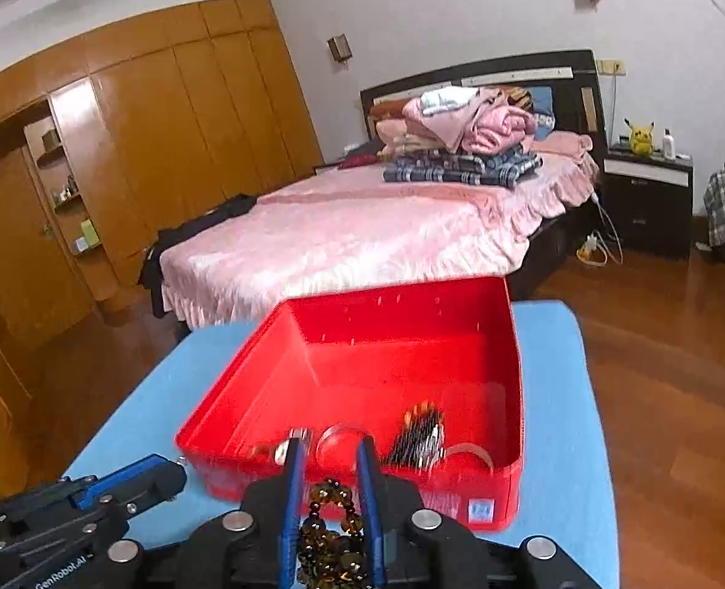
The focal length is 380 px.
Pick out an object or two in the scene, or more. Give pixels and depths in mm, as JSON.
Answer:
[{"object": "pink bed", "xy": [361, 240], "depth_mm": 945}, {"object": "red box", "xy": [490, 486], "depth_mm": 171}]

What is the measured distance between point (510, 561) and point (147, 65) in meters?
3.636

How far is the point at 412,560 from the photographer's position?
63mm

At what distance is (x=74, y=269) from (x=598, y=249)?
12.650ft

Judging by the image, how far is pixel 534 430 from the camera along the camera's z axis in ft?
0.855

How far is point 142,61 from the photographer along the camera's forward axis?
93.94 inches

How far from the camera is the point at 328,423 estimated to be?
32.2 cm

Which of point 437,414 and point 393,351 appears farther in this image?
point 393,351

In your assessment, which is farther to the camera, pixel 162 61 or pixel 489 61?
pixel 162 61

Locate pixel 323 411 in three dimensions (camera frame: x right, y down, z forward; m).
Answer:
(-0.036, 0.109, 0.342)

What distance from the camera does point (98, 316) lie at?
2796 mm

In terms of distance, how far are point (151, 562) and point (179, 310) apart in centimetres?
167.0

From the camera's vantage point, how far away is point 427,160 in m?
1.399

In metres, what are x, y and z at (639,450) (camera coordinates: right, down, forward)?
(0.682, 0.336, 0.673)

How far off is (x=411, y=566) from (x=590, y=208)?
6.505 ft

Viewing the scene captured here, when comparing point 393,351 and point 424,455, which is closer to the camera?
point 424,455

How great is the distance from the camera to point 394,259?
0.896m

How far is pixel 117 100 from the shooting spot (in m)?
2.342
